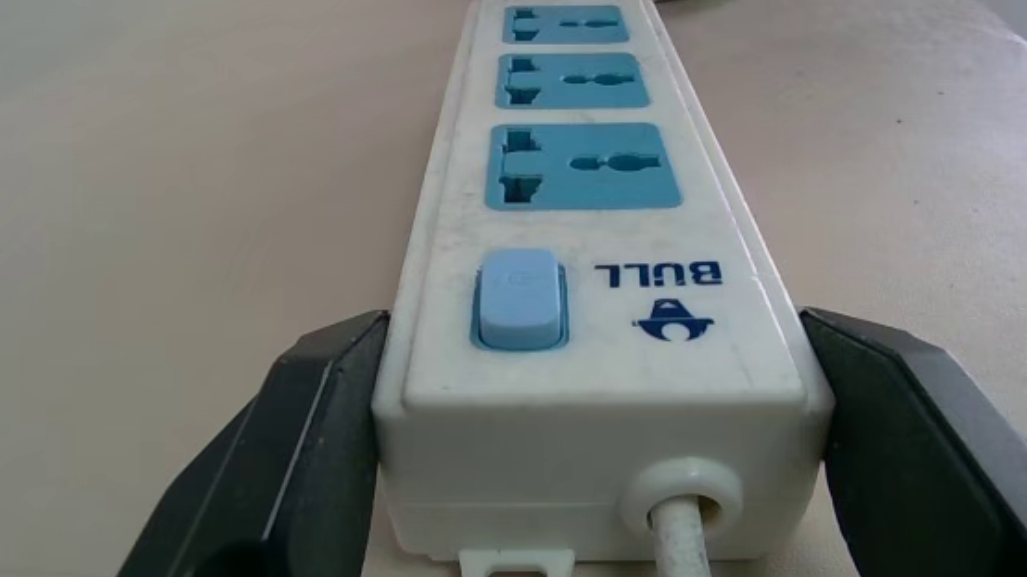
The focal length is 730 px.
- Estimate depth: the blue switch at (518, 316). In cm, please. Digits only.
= 9.4
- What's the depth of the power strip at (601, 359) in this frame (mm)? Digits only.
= 92
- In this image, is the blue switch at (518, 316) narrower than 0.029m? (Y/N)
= Y.
